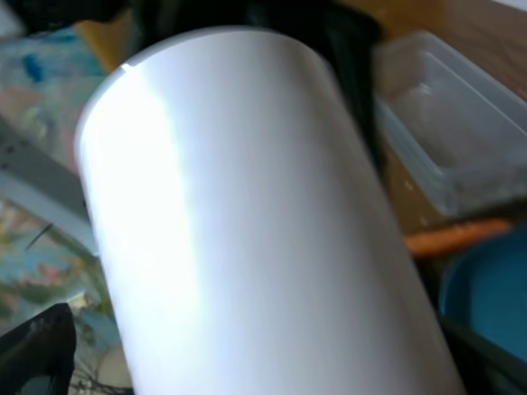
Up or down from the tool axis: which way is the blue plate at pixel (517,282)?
down
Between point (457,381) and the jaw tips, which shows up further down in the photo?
Point (457,381)
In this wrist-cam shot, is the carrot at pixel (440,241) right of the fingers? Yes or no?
Yes
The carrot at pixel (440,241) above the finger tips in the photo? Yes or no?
Yes
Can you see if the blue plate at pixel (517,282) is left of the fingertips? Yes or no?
No
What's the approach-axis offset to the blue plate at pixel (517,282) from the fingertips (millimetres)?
242
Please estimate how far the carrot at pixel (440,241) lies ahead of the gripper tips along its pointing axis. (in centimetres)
30.1
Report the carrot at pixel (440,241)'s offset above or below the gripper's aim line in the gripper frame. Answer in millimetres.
down: 153
